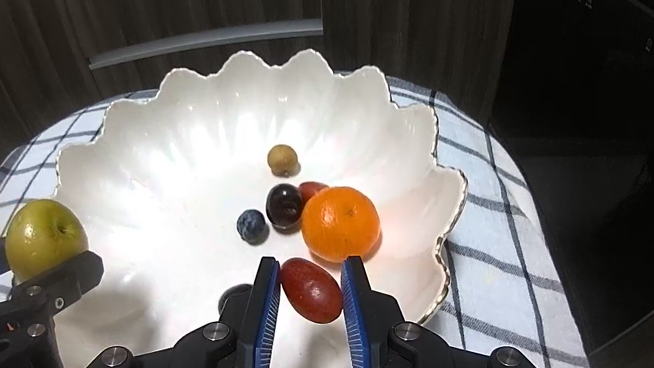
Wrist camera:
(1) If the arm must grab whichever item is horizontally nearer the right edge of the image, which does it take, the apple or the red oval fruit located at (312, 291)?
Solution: the red oval fruit
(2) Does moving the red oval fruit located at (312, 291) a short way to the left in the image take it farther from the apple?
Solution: no
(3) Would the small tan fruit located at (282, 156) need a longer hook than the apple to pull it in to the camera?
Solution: yes
